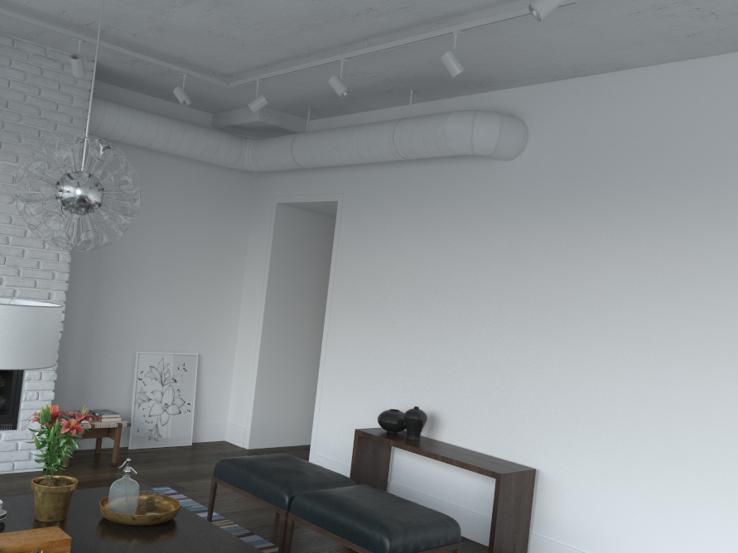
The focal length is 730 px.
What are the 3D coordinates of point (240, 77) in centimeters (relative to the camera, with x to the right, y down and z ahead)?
(-101, -157, 582)

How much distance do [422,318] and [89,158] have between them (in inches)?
116

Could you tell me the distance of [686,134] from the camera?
170 inches

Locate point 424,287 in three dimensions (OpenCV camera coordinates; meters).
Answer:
(0.43, 0.09, 5.71)

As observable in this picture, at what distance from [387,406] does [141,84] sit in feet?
11.4

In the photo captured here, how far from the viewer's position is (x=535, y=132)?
16.7ft

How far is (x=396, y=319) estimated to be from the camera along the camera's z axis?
19.4 ft

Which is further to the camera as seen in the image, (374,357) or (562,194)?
(374,357)

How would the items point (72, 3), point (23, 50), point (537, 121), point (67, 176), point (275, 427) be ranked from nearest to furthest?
point (67, 176), point (72, 3), point (537, 121), point (23, 50), point (275, 427)

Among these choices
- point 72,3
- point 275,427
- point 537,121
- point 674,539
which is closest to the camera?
point 674,539

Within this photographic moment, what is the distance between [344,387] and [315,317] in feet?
5.15

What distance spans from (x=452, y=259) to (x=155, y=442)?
3390 mm

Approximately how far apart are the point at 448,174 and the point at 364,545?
2936mm

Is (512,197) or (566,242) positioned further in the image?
(512,197)

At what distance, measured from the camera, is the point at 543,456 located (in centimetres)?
478

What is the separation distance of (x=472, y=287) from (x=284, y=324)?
8.71 feet

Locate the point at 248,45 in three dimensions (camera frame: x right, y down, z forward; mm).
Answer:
(-817, -1569, 5026)

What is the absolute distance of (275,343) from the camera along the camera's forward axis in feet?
24.2

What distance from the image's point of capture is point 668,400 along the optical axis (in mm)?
4223

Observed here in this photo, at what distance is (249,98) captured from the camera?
21.1ft

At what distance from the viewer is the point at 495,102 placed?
5.38 meters

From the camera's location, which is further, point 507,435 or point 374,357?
point 374,357

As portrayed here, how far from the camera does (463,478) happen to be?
17.2 ft
